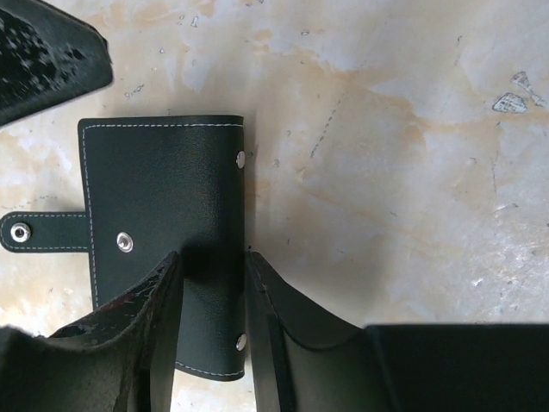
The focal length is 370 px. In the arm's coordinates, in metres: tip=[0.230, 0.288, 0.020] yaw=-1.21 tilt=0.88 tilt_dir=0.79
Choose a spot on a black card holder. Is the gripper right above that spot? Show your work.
Black card holder: at (160, 170)
Going straight down, the gripper lands at: (216, 258)
Error right in the image ≈ -0.022 m
Error up in the image ≈ 0.035 m
Image right, in the arm's axes = (cos(yaw), sin(yaw)) = (cos(-1.21), sin(-1.21)) = (0.353, -0.936)
Image up, in the arm's axes = (-sin(yaw), cos(yaw)) = (0.936, 0.353)
Move = error right * image right + error up * image up = -0.022 * (0.353, -0.936) + 0.035 * (0.936, 0.353) = (0.025, 0.033) m
Target = tip + move = (0.230, 0.288) + (0.025, 0.033) = (0.255, 0.321) m
Length of the move = sqrt(0.025^2 + 0.033^2) = 0.041 m
Lined up (within 0.02 m)? 0.041 >= 0.02, so no
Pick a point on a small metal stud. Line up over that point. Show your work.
Small metal stud: at (19, 230)
Going straight down, the gripper lands at: (216, 258)
Error right in the image ≈ -0.106 m
Error up in the image ≈ 0.004 m
Image right, in the arm's axes = (cos(yaw), sin(yaw)) = (cos(-1.21), sin(-1.21)) = (0.353, -0.936)
Image up, in the arm's axes = (-sin(yaw), cos(yaw)) = (0.936, 0.353)
Move = error right * image right + error up * image up = -0.106 * (0.353, -0.936) + 0.004 * (0.936, 0.353) = (-0.034, 0.101) m
Target = tip + move = (0.230, 0.288) + (-0.034, 0.101) = (0.196, 0.389) m
Length of the move = sqrt((-0.034)^2 + 0.101^2) = 0.107 m
Lined up already (within 0.02 m)? 0.107 >= 0.02, so no
